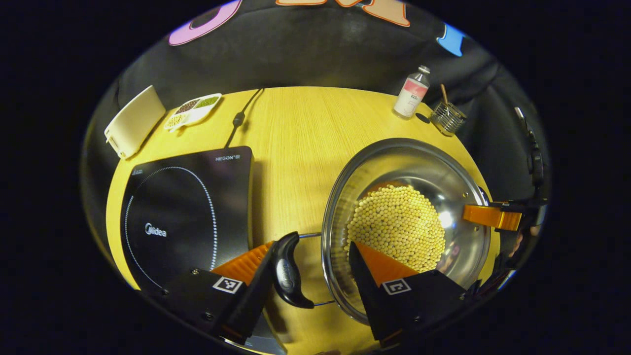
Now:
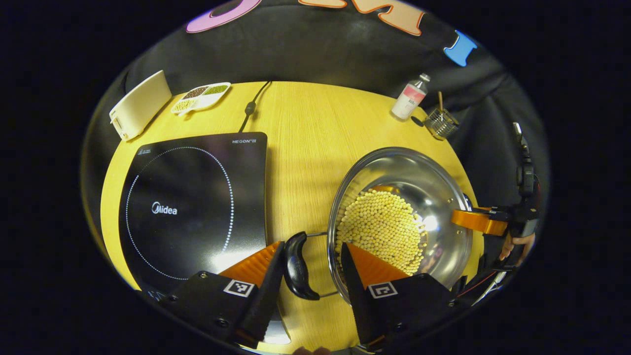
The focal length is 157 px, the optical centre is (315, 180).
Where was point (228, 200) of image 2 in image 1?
[211, 222]
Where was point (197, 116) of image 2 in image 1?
[189, 131]
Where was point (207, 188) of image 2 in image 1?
[192, 209]
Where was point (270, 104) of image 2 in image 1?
[262, 113]
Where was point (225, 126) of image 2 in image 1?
[215, 141]
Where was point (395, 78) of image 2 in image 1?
[393, 74]
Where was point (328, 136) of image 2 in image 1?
[324, 142]
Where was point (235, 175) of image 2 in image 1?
[219, 191]
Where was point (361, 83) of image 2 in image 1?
[358, 82]
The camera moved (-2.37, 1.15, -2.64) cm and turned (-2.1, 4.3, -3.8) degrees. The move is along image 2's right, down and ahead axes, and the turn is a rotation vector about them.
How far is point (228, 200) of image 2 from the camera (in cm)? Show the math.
Match in image 1: (211, 222)
Lens distortion: too large to triangulate
Estimated depth: about 14.6 cm
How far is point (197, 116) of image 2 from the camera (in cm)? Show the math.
Match in image 1: (189, 131)
Lens distortion: too large to triangulate
Estimated depth: about 25.8 cm
